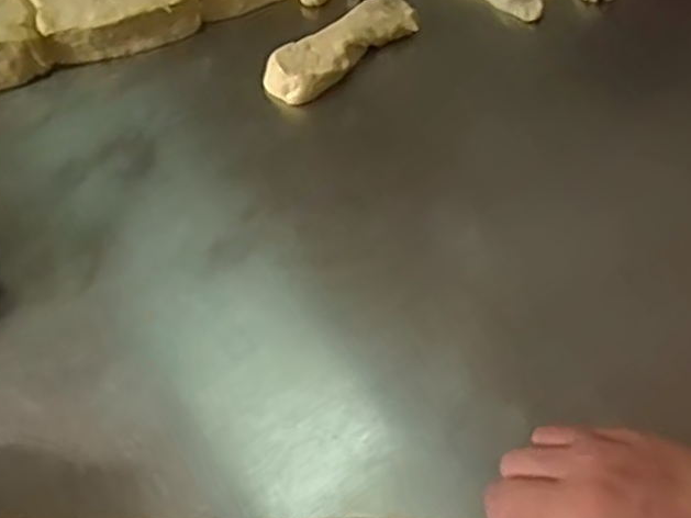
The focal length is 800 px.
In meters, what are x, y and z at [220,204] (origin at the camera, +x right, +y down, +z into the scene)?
(-0.089, -0.041, 0.600)

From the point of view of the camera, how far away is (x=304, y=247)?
0.58m

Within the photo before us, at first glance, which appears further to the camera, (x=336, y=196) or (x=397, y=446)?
(x=336, y=196)

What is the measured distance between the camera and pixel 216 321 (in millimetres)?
551

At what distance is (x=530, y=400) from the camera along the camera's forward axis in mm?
540

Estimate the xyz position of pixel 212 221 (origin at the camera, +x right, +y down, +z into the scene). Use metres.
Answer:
(-0.093, -0.029, 0.592)

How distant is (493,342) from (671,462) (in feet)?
0.56

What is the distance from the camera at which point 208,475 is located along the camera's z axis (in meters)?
0.50

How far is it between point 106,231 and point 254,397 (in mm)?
170

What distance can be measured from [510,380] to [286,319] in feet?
0.51

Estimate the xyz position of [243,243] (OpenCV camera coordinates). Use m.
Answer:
(-0.070, -0.012, 0.581)

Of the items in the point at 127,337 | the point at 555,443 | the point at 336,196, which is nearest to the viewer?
the point at 555,443

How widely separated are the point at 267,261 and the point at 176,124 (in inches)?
6.13

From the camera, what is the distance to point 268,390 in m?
0.52

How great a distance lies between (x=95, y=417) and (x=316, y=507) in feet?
0.48

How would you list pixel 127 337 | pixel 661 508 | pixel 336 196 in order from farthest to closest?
pixel 336 196
pixel 127 337
pixel 661 508

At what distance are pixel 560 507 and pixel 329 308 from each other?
0.692ft

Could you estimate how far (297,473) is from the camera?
499 millimetres

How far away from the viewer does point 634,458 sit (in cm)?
40.0

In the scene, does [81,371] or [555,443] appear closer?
[555,443]

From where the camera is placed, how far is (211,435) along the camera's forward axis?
20.16 inches

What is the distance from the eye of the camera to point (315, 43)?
2.154ft
